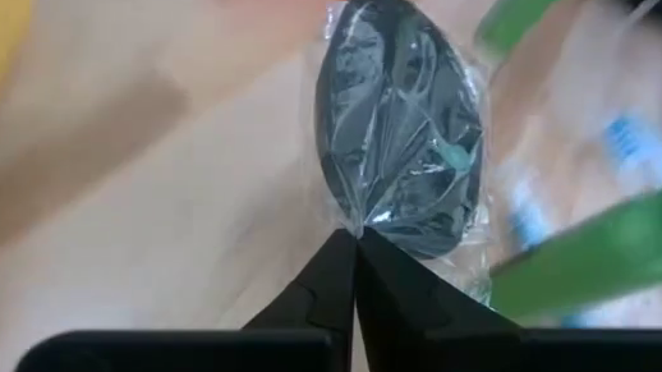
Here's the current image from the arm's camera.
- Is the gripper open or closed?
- The gripper looks closed, with its fingertips meeting.
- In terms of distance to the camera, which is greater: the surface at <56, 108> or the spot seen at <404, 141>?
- the surface at <56, 108>
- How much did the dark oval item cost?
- Can't tell from the photo.
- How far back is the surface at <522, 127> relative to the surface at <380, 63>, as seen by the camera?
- approx. 13.9 centimetres
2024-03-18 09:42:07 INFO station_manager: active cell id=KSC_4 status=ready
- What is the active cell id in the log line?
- The active cell id is KSC_4.
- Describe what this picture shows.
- A dark oval item in clear, shiny plastic lies on a pale surface just beyond the black gripper fingers. Blurry green objects and some blue and white items are on the right. There is a bit of yellow in the top left corner and a reddish patch at the top edge.
